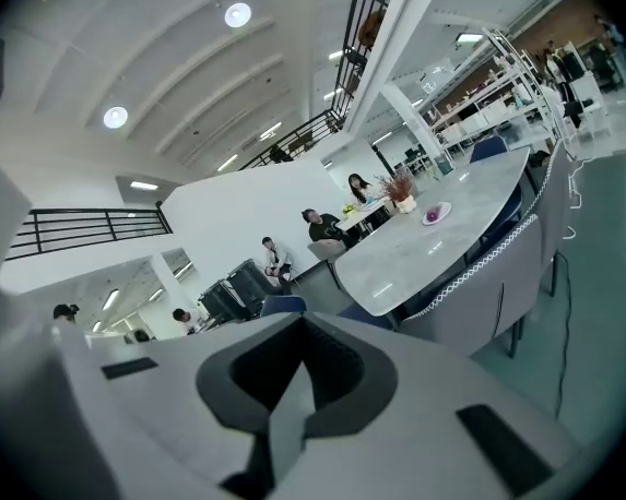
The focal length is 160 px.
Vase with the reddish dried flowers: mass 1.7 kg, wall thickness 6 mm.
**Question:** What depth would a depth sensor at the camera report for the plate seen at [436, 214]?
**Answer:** Around 0.60m

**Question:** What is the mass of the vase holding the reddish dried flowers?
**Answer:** The vase has a mass of 1.7 kg.

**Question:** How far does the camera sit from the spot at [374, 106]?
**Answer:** Around 3.03m

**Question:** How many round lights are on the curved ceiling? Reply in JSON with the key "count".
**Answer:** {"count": 2}

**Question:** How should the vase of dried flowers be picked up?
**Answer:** Grip the vase gently, avoiding the brittle stems.

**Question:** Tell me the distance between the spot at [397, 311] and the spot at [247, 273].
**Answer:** Around 2.94m

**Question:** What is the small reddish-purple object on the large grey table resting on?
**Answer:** It is resting on a white plate.

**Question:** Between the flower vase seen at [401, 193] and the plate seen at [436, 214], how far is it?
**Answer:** Around 0.33m

